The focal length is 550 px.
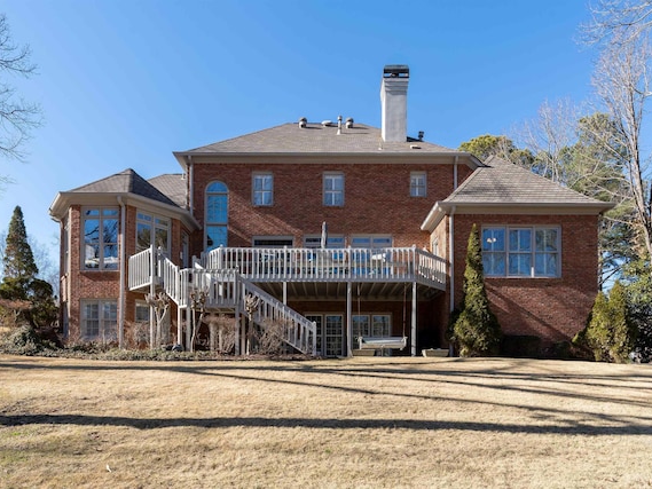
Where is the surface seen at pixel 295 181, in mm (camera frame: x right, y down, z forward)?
(-1180, -2401, 20861)

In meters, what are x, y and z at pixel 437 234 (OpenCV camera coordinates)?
(3.88, -0.36, 19.20)

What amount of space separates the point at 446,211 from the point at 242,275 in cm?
670

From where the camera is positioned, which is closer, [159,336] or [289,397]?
[289,397]

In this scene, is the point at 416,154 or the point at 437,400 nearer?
the point at 437,400

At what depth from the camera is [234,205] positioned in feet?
68.0

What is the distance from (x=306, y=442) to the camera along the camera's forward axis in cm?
651

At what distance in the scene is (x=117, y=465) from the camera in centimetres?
572

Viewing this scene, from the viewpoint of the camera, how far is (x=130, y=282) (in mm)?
17307

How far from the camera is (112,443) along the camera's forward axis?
6.33 metres

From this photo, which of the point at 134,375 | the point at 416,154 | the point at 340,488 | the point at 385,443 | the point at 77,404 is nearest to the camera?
the point at 340,488

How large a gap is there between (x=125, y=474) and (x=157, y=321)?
10775 mm

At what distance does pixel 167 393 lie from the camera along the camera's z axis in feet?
28.4

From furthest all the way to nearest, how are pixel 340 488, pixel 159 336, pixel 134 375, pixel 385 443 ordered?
pixel 159 336 > pixel 134 375 > pixel 385 443 > pixel 340 488

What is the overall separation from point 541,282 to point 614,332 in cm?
259

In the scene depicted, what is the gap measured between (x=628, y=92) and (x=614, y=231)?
39.9 ft

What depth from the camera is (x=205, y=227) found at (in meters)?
20.7

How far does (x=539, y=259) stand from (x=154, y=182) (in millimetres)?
15501

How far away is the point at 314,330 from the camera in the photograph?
48.5 ft

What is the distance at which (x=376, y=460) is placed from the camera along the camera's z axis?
600 centimetres

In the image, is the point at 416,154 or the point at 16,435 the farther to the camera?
the point at 416,154

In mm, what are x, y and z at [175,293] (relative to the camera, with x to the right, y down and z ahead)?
(-4270, 1399, 15537)

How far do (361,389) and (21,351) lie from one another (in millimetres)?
9276
